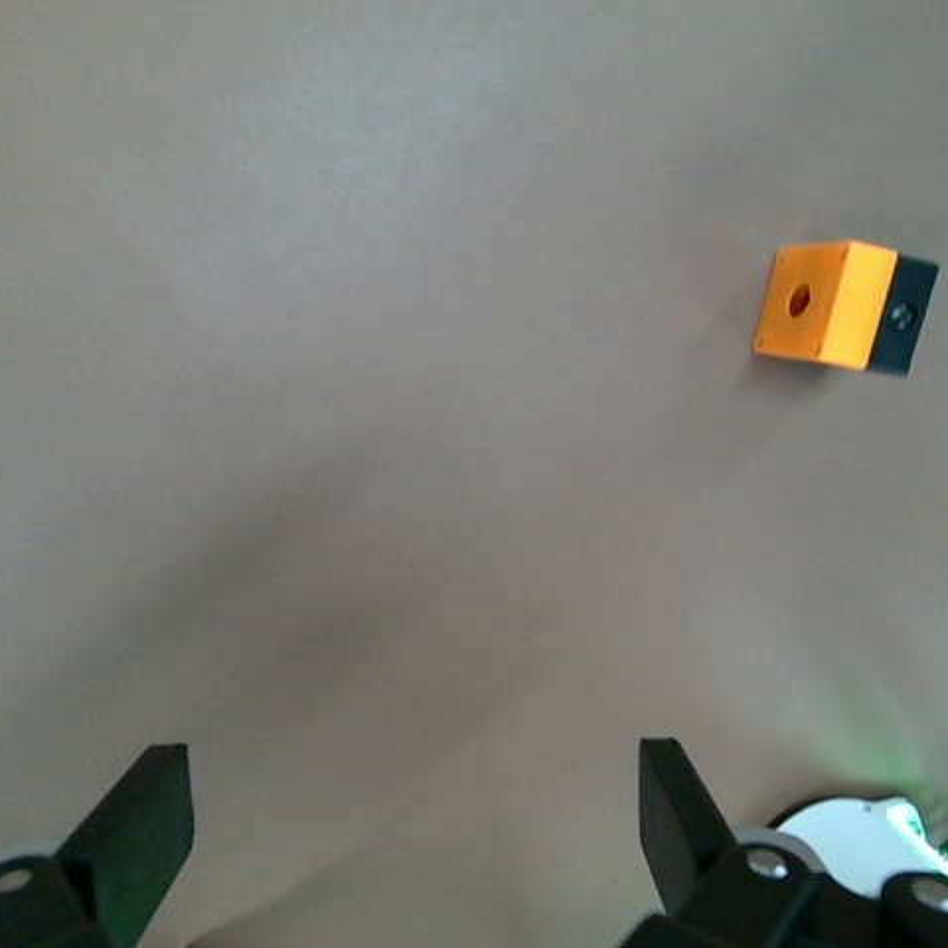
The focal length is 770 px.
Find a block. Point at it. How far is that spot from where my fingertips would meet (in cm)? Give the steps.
Where the fingertips would meet: at (414, 755), depth ≈ 16.4 cm
Block: at (848, 301), depth ≈ 45.4 cm
Ahead = object depth - fingertip depth = 45.4 - 16.4 = 29.0 cm
Right of the fingertips ≈ 24.0 cm
Down from the fingertips ≈ -16.5 cm
Total distance = √(ahead² + right² + down²) = √(29.0² + 24.0² + (-16.5)²) = 41.1 cm
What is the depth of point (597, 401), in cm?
51.7
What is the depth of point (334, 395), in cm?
48.1
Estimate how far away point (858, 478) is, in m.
0.574
